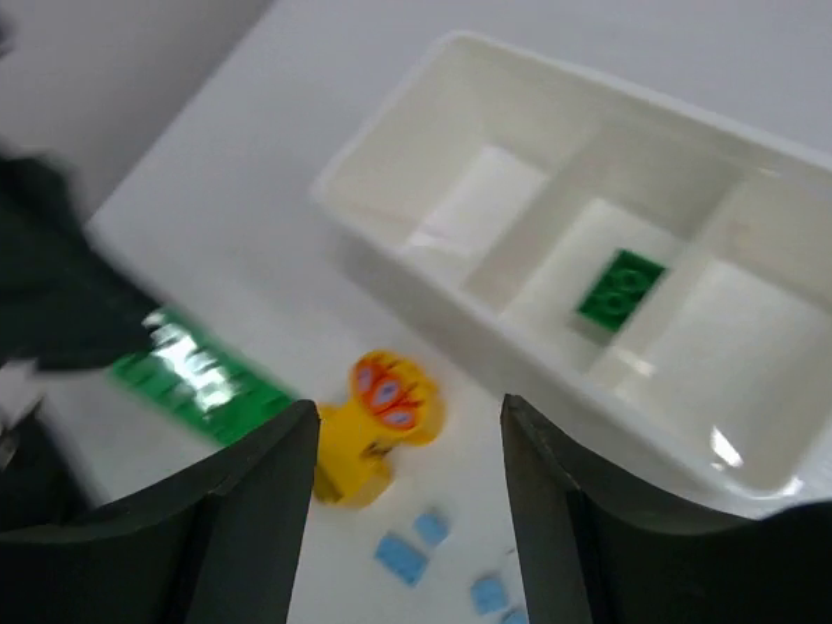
<question>If the green lego at pixel [628, 278] and the yellow-orange lego at pixel [392, 408] are sorted by x with reverse=False, which ends up last, the green lego at pixel [628, 278] or the yellow-orange lego at pixel [392, 408]?</question>
<answer>the green lego</answer>
<question>Which side of the yellow-orange lego at pixel [392, 408] is the inner side, facing the green lego at pixel [628, 278], in the image, right or left?</question>
<answer>right</answer>
<question>Does a band rising from the image's bottom edge touch the yellow-orange lego at pixel [392, 408] before it touches the green lego at pixel [628, 278]?</question>
<answer>yes</answer>
